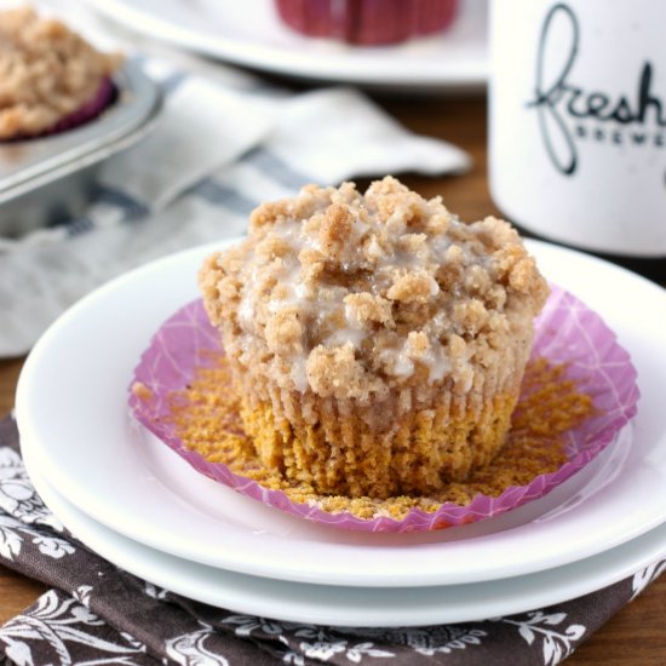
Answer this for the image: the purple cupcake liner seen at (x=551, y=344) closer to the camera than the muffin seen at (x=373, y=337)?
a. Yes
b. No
b
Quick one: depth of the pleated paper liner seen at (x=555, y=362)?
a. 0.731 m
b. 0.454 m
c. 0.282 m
b
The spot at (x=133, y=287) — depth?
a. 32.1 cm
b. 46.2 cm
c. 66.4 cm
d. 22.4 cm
b
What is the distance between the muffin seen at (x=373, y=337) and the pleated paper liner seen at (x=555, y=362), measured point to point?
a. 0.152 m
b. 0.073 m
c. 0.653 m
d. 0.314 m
b
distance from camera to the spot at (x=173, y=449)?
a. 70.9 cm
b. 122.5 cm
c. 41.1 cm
c
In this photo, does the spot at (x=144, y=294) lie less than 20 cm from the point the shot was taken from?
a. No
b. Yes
a
